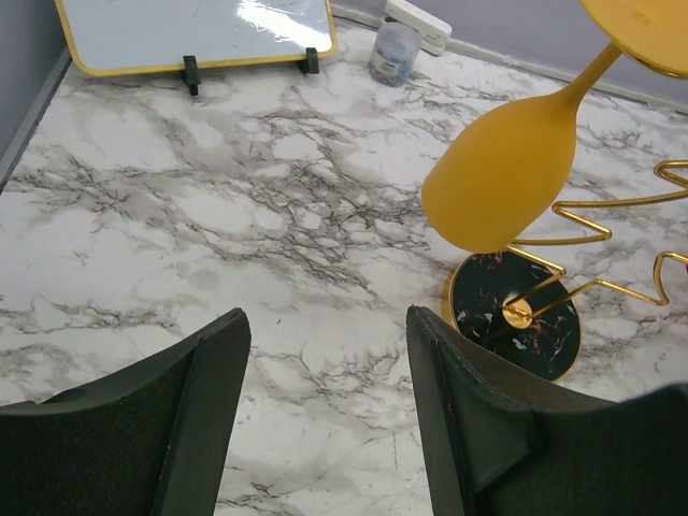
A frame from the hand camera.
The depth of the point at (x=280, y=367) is 38 cm.
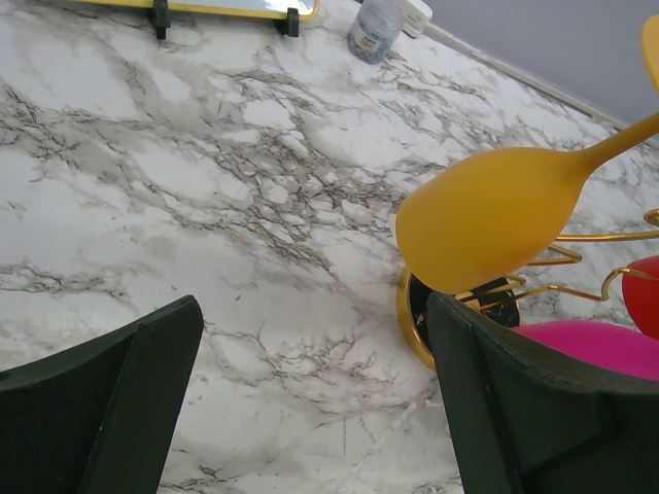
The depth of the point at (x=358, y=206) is 45 cm.
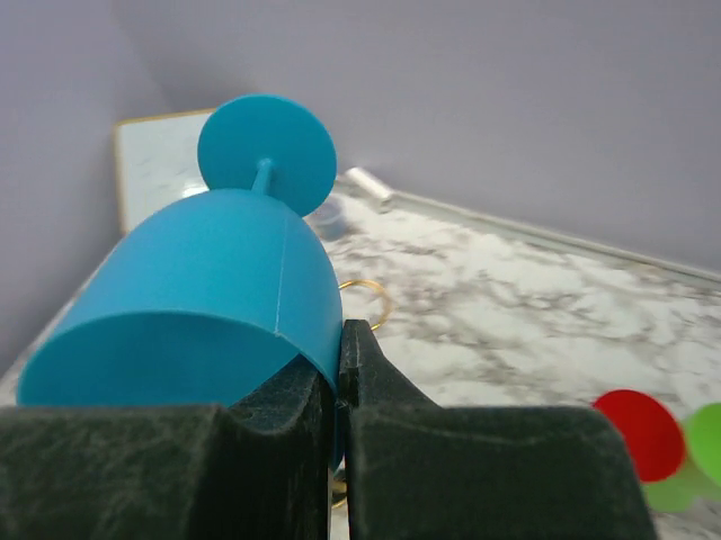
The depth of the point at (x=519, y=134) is 62 cm.
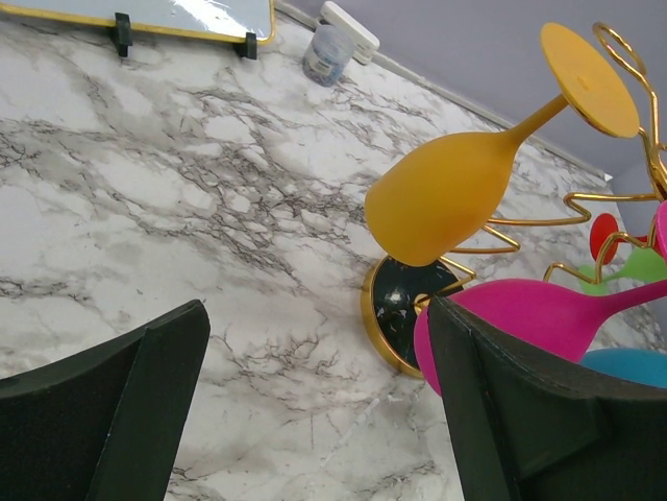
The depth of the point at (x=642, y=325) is 74 cm.
